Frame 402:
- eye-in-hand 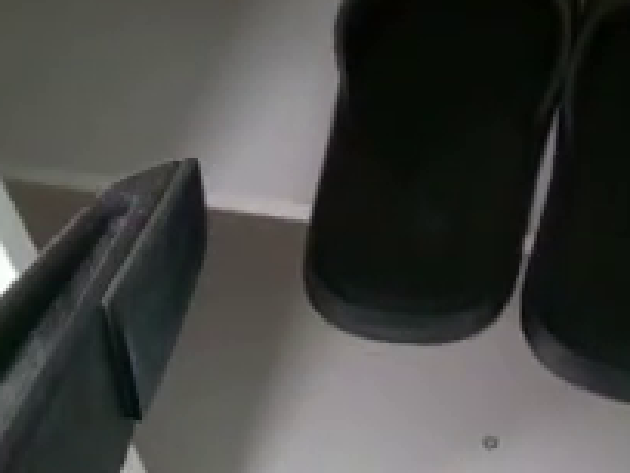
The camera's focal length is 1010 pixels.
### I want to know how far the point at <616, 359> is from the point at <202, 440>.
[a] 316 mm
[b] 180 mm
[a]

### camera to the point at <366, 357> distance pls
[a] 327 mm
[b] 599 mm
[b]

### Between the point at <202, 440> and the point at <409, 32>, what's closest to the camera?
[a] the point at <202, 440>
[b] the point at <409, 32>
[b]

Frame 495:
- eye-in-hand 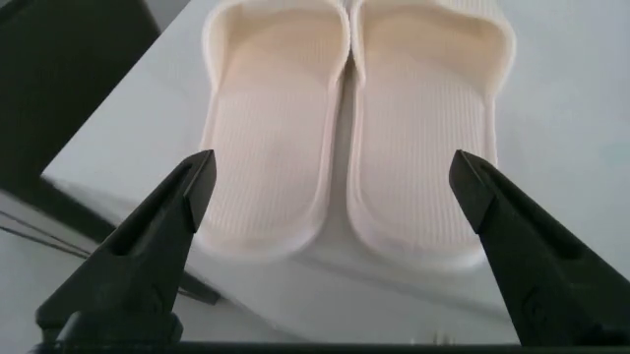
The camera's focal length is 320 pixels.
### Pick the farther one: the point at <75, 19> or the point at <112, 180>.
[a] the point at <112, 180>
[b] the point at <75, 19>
[b]

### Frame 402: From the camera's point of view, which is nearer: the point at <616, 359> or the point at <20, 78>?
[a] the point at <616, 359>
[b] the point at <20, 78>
[a]

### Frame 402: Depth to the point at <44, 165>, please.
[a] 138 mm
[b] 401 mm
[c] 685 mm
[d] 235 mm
[b]

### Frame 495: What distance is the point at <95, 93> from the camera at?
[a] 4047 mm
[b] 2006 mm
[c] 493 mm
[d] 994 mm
[c]

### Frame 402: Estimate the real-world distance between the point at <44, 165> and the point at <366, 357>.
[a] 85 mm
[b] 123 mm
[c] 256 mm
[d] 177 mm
[c]

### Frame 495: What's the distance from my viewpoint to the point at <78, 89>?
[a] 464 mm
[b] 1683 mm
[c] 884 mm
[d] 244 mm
[a]

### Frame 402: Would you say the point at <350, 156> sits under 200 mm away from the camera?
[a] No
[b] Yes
[a]

